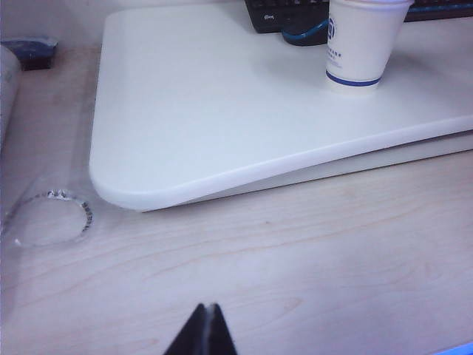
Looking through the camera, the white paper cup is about twenty-nine centimetres away.
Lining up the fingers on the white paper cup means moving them eleven centimetres to the right and five centimetres up.
